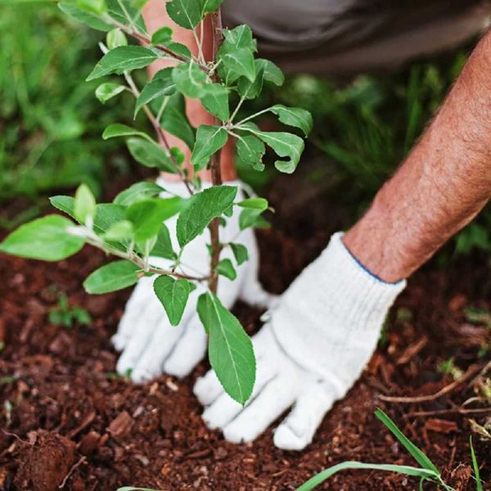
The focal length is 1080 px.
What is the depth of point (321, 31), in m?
1.19
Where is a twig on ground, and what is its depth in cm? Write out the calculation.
Location: (438, 394)
Endpoints: (382, 400), (481, 371)
Span in pixels = √((481 - 382)² + (400 - 371)²) = 103 px
Physical span ≈ 10.1 cm
Distance from the camera = focal length × physical span / span in pixels = 1080 × 10.1 / 103 = 105.9 cm
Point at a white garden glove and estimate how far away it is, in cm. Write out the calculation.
Location: (307, 351)
Endpoints: (236, 441), (367, 272)
Span in pixels = √((367 - 236)² + (441 - 272)²) = 214 px
Physical span ≈ 20.3 cm
Distance from the camera = focal length × physical span / span in pixels = 1080 × 20.3 / 214 = 102.4 cm
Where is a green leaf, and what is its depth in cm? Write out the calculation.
Location: (227, 348)
Endpoints: (207, 293), (246, 400)
Span in pixels = √((246 - 207)² + (400 - 293)²) = 114 px
Physical span ≈ 9.2 cm
Distance from the camera = focal length × physical span / span in pixels = 1080 × 9.2 / 114 = 87.2 cm
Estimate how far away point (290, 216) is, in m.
1.28
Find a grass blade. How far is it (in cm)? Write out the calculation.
Location: (407, 443)
Endpoints: (376, 410), (439, 476)
Span in pixels = √((439 - 376)² + (476 - 410)²) = 91 px
Physical span ≈ 7.5 cm
Distance from the camera = focal length × physical span / span in pixels = 1080 × 7.5 / 91 = 89.0 cm
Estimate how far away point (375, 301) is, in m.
1.01
